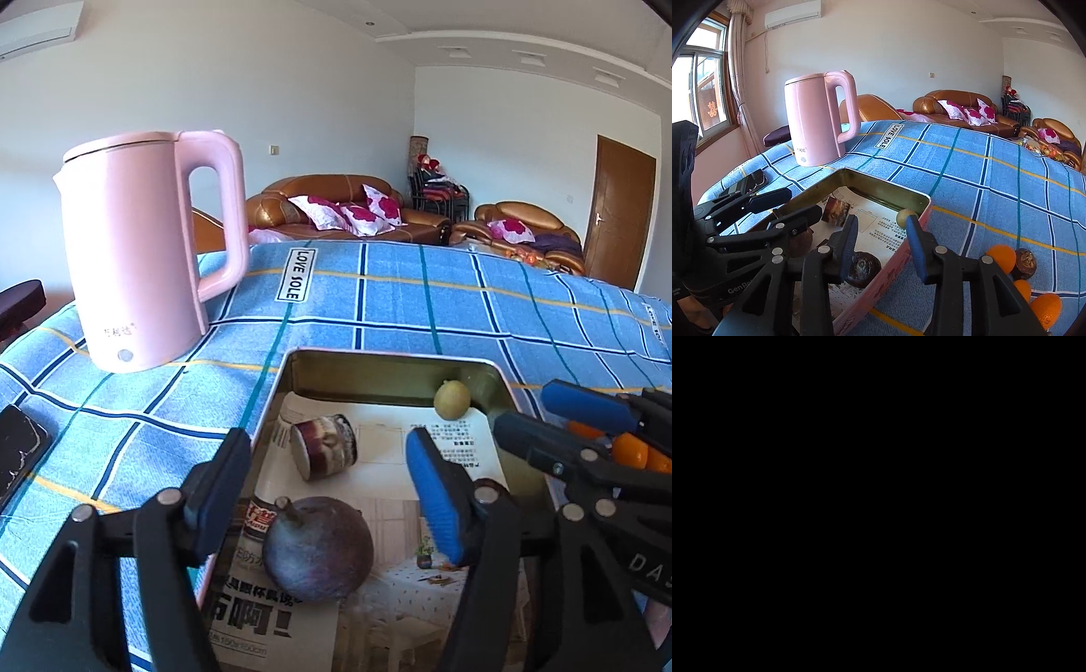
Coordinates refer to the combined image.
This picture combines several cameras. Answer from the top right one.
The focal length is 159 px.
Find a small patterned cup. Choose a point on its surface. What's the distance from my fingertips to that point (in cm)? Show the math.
Where the fingertips would meet: pixel (882, 221), depth ≈ 12.9 cm
Small patterned cup: pixel (836, 212), depth ≈ 20.1 cm
Forward = object depth - fingertip depth = 20.1 - 12.9 = 7.2 cm
Right of the fingertips ≈ -5.9 cm
Down from the fingertips ≈ 0.9 cm
Straight-line distance = √(forward² + right² + down²) = √(7.2² + (-5.9)² + 0.9²) = 9.4 cm
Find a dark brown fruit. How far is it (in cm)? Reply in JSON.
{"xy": [863, 269], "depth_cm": 12.6}
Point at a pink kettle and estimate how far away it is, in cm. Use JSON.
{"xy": [817, 119], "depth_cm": 31.1}
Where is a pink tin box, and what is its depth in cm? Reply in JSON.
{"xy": [892, 269], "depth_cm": 11.5}
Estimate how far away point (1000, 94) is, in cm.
272.0
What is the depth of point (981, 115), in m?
2.021
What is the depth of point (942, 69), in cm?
214.5
